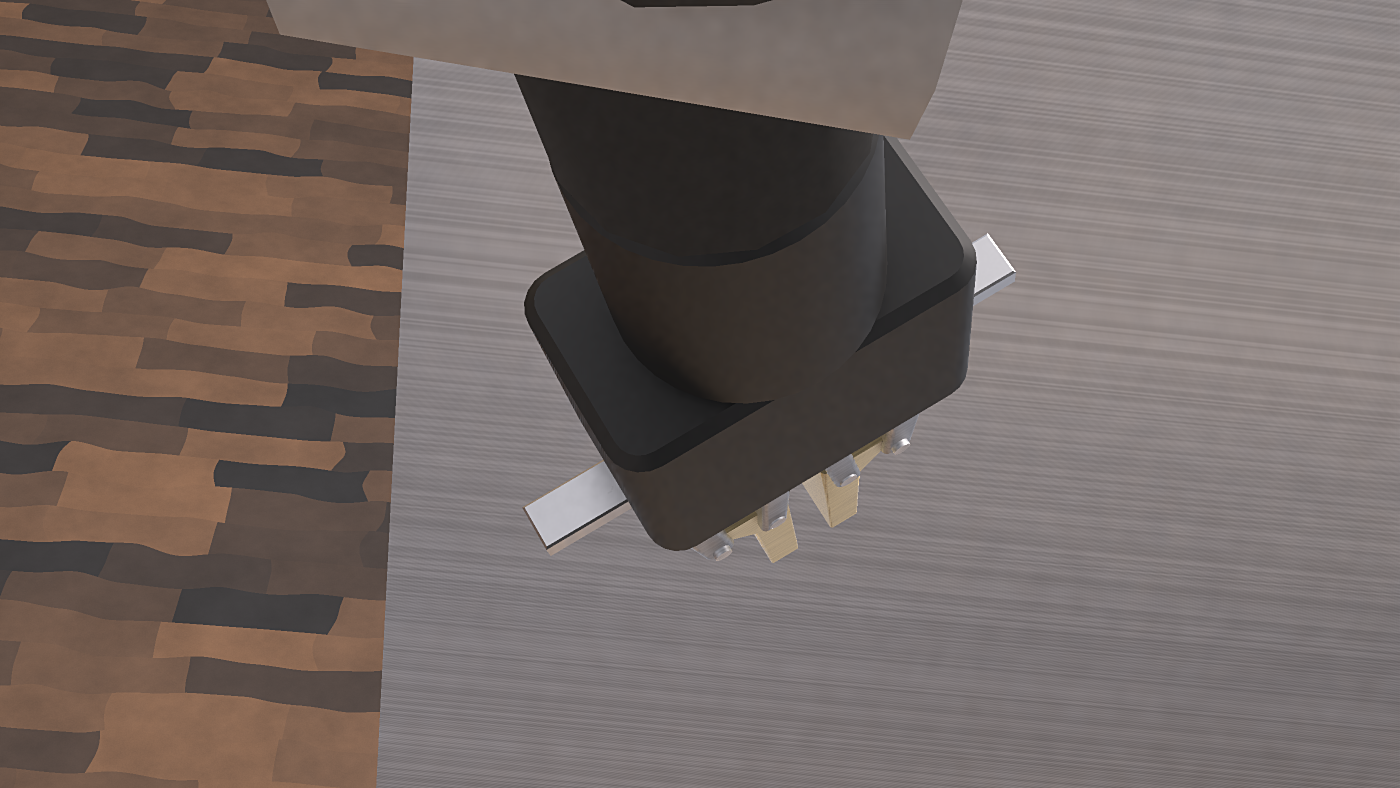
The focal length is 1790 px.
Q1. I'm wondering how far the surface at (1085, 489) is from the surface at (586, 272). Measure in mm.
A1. Straight line: 444 mm.

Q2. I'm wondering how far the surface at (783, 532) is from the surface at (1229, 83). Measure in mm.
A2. Straight line: 273 mm.

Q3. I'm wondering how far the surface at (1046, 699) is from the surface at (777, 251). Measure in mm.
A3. Straight line: 594 mm.

